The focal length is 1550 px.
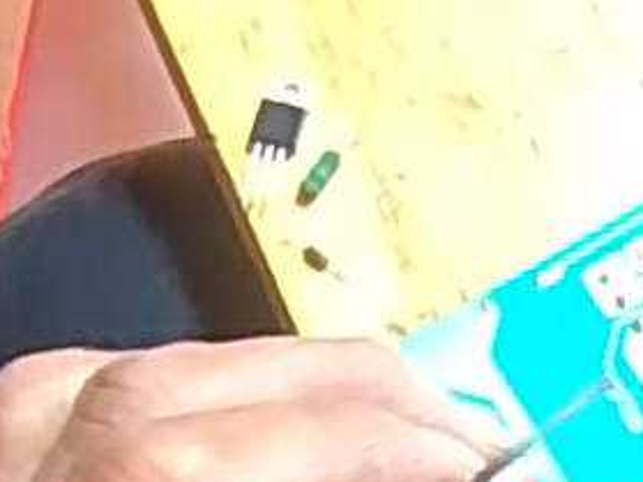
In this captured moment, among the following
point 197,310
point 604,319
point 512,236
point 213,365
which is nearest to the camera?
point 213,365

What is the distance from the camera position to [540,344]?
25.8 cm

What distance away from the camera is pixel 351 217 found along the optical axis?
31.4cm

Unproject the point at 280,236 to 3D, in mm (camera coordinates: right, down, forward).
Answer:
(-8, -1, 314)

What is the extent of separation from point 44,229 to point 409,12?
0.107 m

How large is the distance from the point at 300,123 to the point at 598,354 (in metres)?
0.092

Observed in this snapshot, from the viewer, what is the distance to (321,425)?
7.64 inches

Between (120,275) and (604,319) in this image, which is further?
(120,275)

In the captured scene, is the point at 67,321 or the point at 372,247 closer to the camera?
the point at 372,247

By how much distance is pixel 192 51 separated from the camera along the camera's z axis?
330 millimetres

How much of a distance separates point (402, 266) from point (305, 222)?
0.071 feet

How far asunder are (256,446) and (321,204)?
0.132m

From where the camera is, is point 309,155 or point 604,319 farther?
point 309,155

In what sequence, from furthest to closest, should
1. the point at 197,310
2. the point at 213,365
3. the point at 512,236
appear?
the point at 197,310, the point at 512,236, the point at 213,365

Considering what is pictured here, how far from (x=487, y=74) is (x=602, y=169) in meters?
0.032

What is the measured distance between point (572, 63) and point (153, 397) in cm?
14.9

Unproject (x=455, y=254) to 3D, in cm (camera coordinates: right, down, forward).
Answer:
(2.7, 0.3, 30.9)

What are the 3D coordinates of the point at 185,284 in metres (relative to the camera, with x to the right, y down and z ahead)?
(-0.030, 0.010, 0.347)

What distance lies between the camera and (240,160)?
0.320 meters

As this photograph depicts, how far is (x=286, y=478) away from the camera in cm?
18.8

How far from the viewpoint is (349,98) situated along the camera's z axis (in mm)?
322

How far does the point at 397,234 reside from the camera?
31.2 cm

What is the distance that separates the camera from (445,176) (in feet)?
1.033
